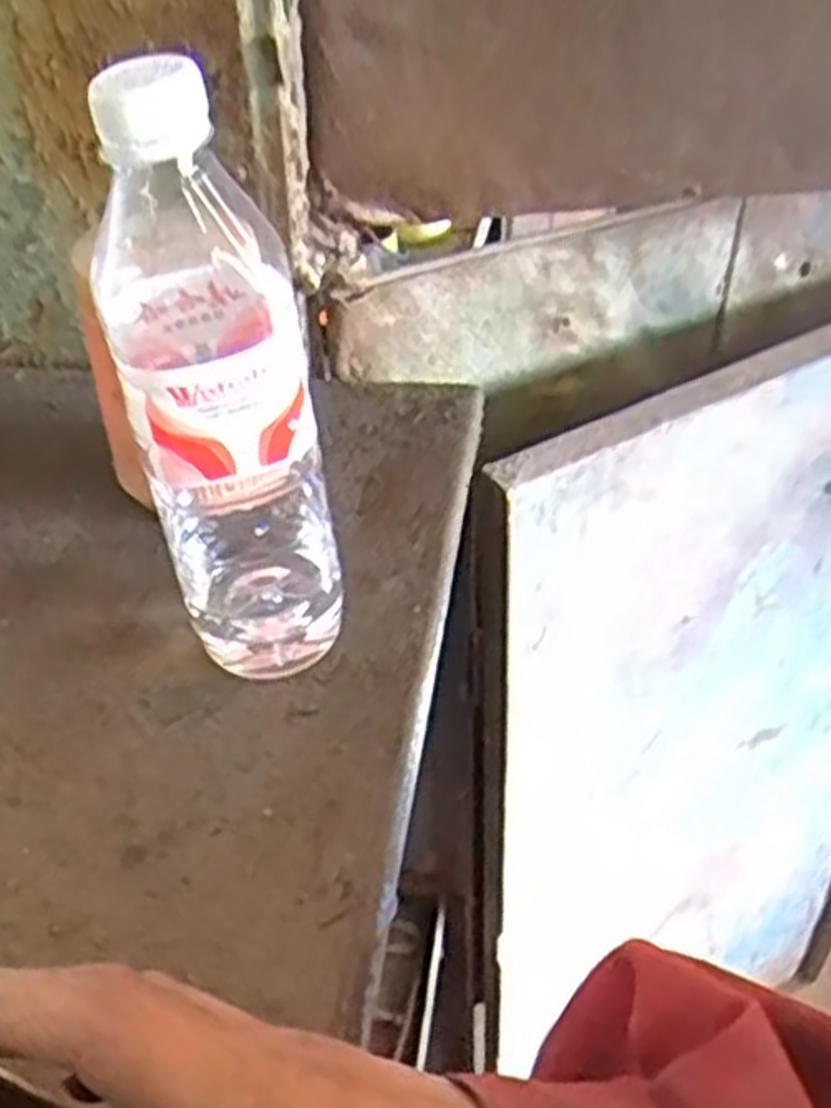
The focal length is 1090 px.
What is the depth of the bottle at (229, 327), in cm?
38.2
